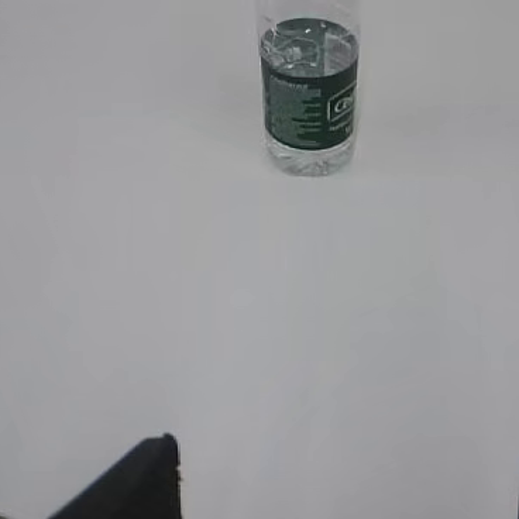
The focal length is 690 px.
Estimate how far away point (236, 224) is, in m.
0.451
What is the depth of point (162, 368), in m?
0.385
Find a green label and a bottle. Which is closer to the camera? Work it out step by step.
Green label: pixel (310, 112), depth ≈ 42.0 cm
Bottle: pixel (308, 35), depth ≈ 38.1 cm
Comparison: 38.1 < 42.0
Closer: bottle
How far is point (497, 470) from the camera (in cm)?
36.0
